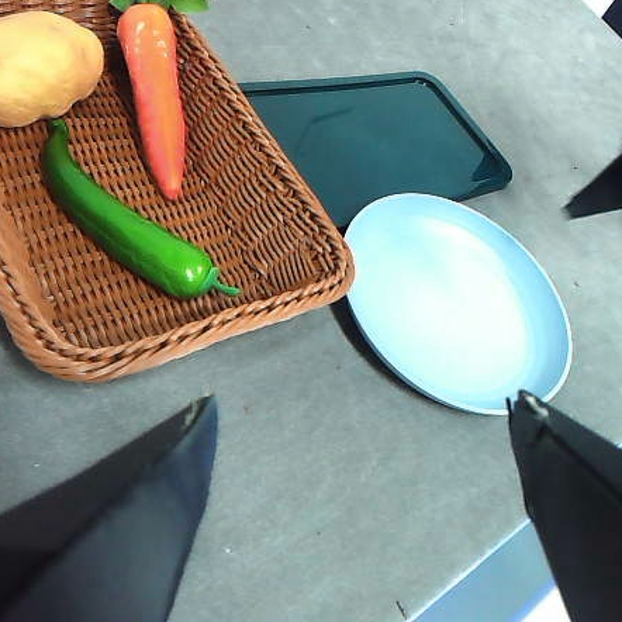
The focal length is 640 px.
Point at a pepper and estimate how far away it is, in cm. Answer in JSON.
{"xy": [124, 228], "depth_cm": 37.1}
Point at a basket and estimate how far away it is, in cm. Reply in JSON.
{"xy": [30, 324], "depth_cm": 29.3}
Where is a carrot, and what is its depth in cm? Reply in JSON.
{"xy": [155, 80], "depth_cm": 43.3}
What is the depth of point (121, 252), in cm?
37.5
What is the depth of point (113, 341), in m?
0.359
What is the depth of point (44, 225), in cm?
38.3
